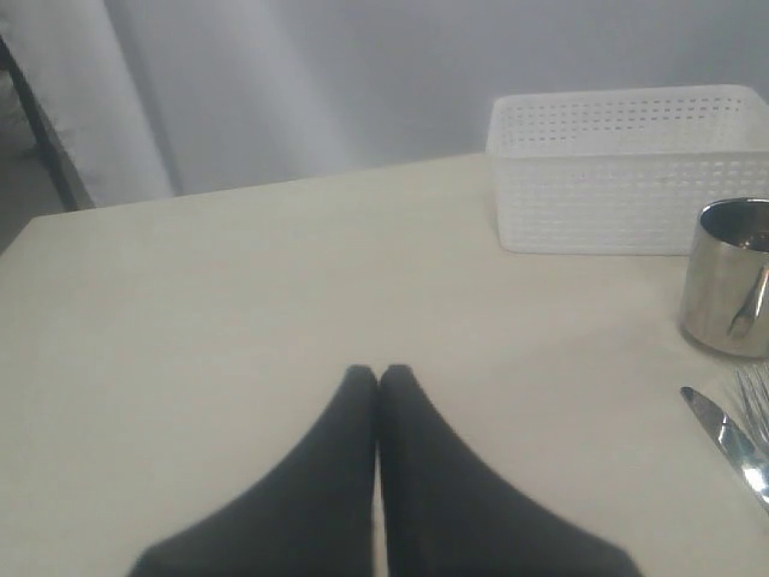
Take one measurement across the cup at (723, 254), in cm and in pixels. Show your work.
True size ≈ 9.4 cm
Edge pixels: (723, 200), (723, 354)
Size in pixels = 354 − 200 = 154 px
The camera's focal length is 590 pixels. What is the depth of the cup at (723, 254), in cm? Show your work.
Depth = focal length × true size ÷ size in pixels = 590 × 9.4 ÷ 154 = 36.0 cm
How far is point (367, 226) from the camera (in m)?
0.57
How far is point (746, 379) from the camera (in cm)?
35.3
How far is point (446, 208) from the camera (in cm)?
58.5
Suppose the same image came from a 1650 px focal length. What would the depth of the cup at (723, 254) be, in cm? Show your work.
Depth = focal length × true size ÷ size in pixels = 1650 × 9.4 ÷ 154 = 100.7 cm
